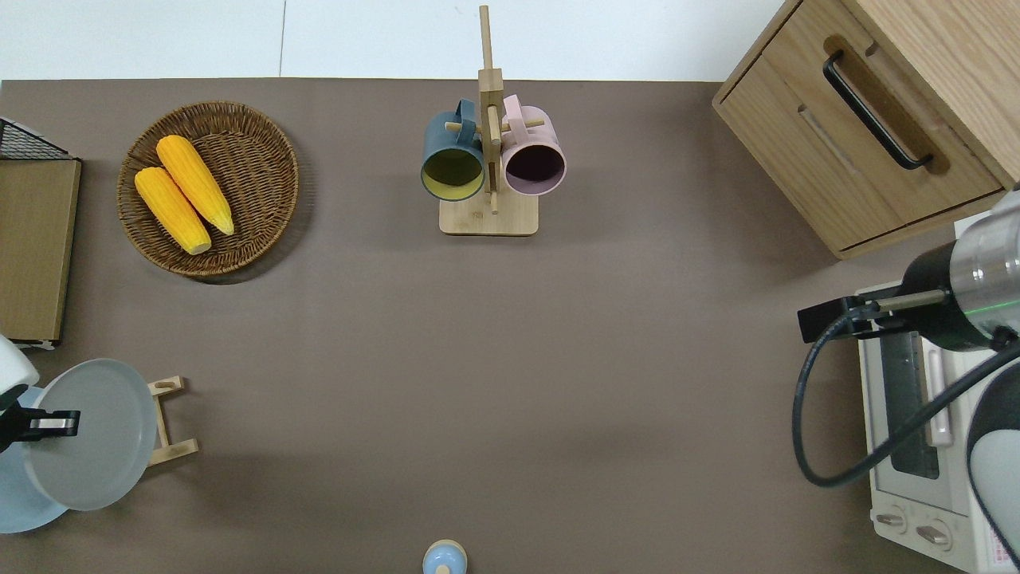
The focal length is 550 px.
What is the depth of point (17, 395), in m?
0.499
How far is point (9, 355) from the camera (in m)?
0.496
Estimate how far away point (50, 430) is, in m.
0.619
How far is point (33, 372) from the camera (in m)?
0.500
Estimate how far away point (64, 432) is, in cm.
58.3
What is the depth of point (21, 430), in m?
0.548
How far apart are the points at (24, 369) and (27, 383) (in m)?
0.014
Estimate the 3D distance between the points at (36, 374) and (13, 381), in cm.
1.7
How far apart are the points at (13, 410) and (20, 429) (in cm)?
2.1
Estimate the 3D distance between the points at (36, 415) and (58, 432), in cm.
3.3
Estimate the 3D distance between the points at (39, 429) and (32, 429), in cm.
0.9
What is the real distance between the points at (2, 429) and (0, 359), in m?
0.082
